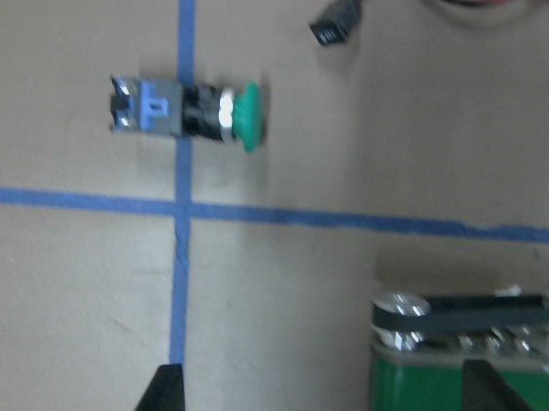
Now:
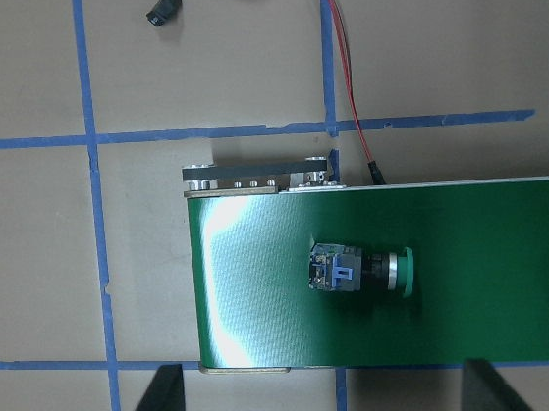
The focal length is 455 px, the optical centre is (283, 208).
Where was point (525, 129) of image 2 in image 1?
out of view
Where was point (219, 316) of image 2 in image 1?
out of view
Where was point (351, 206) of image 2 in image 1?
out of view
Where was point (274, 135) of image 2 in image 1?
[475, 240]
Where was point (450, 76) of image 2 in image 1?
out of view
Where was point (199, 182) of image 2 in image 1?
[403, 336]
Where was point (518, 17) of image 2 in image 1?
out of view
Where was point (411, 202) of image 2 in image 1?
out of view
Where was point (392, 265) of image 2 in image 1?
out of view
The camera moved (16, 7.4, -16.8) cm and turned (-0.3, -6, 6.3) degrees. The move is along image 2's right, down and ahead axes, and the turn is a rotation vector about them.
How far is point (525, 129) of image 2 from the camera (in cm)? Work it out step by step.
Match in image 1: out of view, so can't triangulate
Depth by eye ≈ 41.9 cm
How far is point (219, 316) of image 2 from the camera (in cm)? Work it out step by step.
Match in image 1: out of view, so can't triangulate
Depth by eye ≈ 39.1 cm
